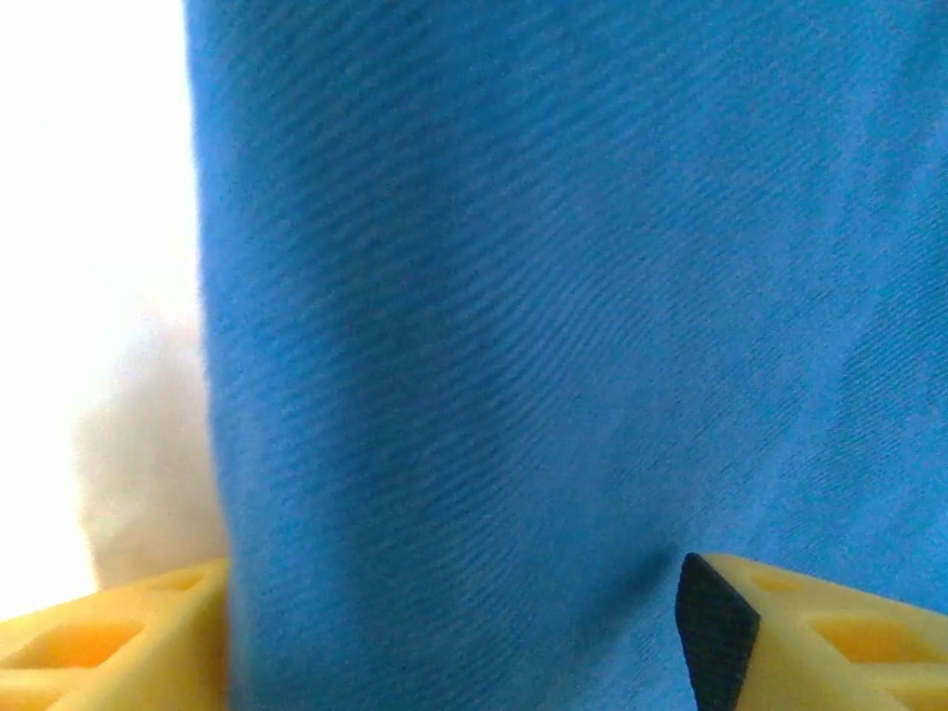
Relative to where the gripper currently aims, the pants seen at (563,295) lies 1.1 cm right and 4.7 cm up.
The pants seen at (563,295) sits 7.7 cm from the camera.
